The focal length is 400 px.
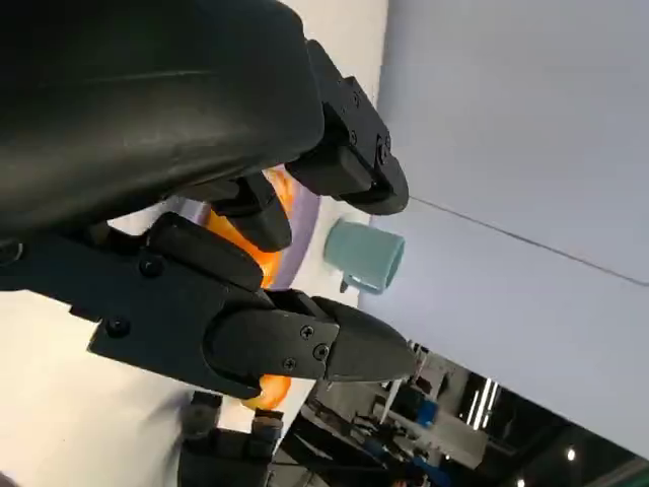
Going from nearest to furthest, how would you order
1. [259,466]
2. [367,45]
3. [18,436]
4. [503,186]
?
[18,436], [259,466], [367,45], [503,186]

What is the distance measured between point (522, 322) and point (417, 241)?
8.67 inches

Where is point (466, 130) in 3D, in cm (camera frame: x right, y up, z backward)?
(17.7, 14.9, -51.5)

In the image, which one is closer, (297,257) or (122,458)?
(122,458)

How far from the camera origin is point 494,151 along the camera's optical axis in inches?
20.26

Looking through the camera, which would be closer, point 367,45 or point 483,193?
point 367,45

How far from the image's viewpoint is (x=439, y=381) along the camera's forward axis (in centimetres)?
423.4

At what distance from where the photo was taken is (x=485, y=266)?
63.2cm

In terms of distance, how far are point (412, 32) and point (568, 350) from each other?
54.7 cm

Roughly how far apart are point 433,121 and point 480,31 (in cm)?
12.0

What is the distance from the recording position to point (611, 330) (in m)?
0.585

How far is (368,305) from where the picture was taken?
84.3 cm

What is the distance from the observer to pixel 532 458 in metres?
3.487

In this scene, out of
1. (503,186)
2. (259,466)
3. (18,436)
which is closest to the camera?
(18,436)

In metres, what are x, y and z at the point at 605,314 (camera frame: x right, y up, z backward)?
(0.400, -0.100, -0.573)

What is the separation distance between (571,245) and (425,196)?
0.690 feet

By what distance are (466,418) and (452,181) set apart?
160.02 inches

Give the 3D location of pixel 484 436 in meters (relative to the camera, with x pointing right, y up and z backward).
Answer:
(1.492, -1.863, -3.834)

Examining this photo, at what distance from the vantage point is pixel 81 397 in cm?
24.2

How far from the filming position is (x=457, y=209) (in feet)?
1.956

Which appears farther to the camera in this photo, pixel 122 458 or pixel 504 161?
pixel 504 161

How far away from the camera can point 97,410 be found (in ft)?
0.851

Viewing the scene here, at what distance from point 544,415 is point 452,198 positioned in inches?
146.01
